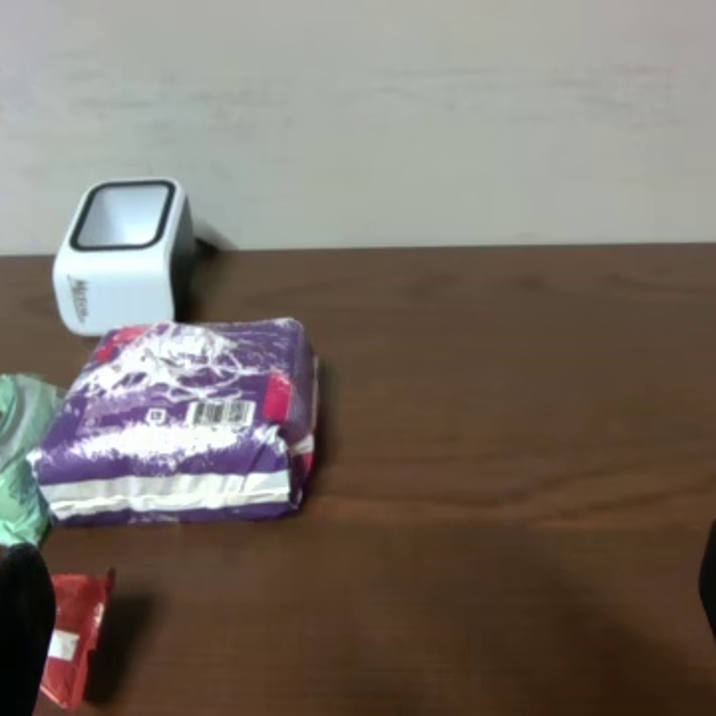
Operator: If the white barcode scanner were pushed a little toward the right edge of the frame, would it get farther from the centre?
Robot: no
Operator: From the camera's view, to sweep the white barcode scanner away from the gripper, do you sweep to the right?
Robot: no
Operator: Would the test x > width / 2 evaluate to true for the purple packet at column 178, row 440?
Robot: no
